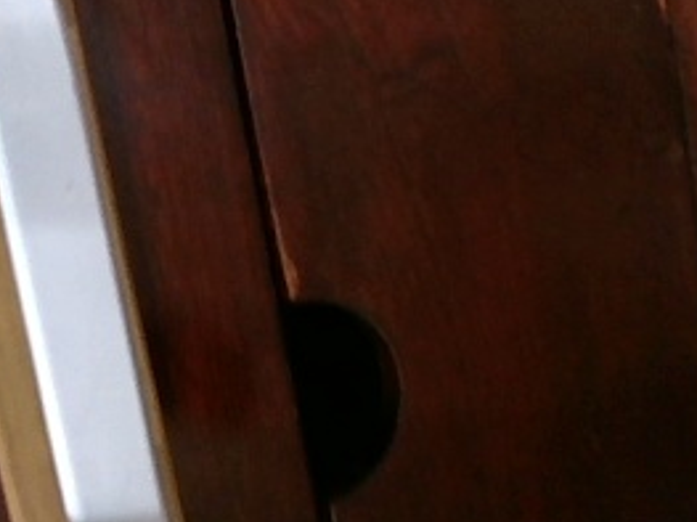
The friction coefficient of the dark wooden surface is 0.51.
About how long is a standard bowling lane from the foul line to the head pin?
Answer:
About 18 metres (60 feet)
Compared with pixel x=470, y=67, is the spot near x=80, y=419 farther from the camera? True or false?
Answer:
false
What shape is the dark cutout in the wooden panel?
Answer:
A half circle
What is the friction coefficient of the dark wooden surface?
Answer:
0.51
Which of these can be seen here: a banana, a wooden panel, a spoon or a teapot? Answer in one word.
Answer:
Panel
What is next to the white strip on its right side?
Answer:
A dark reddish-brown wooden surface with a thin lighter brown edge is to the right of the white strip.
